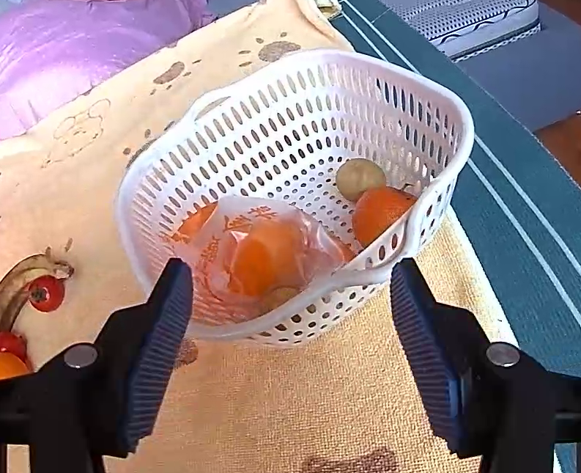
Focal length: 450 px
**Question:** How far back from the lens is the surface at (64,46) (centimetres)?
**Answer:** About 106.4 cm.

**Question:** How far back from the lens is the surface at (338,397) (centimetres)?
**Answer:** About 20.3 cm.

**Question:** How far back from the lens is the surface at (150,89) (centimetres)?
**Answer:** About 50.9 cm.

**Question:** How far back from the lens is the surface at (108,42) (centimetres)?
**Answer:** About 112.5 cm.

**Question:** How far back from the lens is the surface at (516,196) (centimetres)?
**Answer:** About 23.7 cm.

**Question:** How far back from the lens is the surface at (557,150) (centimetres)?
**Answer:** About 110.6 cm.

